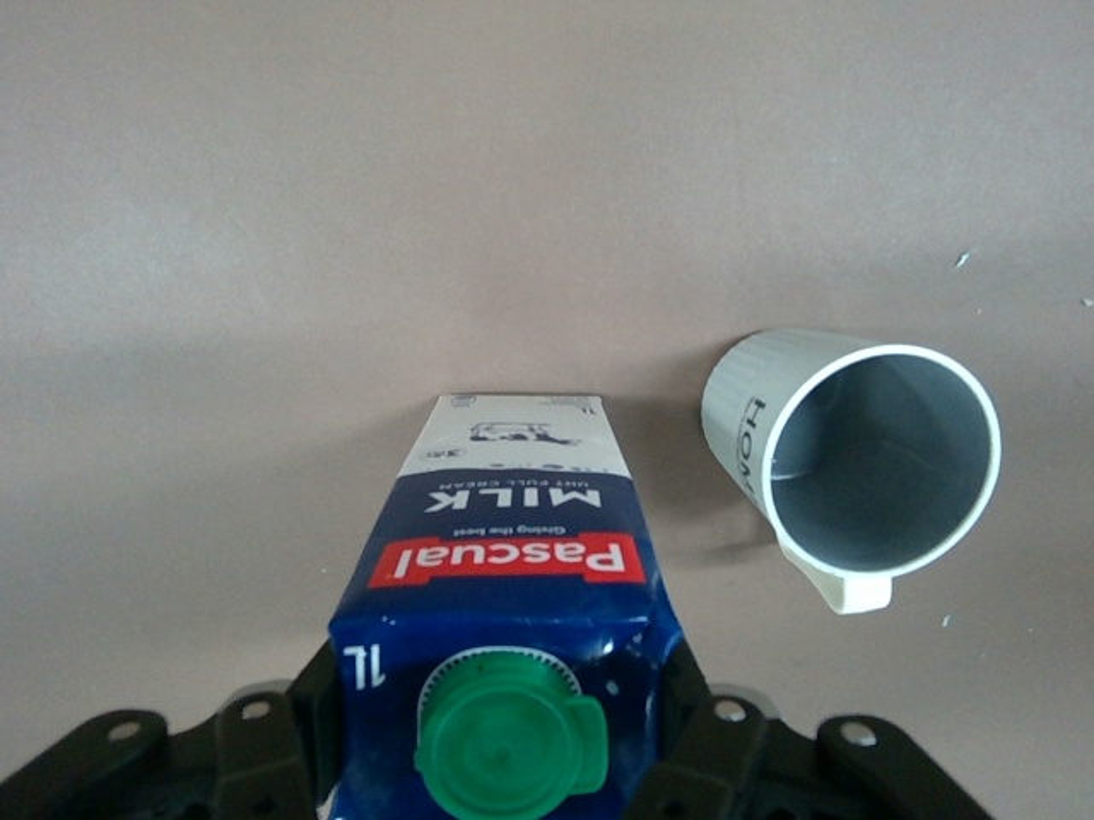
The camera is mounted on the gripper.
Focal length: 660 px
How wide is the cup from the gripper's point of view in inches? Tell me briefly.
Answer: About 3.1 in across.
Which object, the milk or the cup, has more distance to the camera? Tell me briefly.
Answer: The cup, by depth.
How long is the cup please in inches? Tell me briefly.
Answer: Maybe 4.4 in.
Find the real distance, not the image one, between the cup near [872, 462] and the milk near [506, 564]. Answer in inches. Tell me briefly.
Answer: Estimated: 8.4 in.
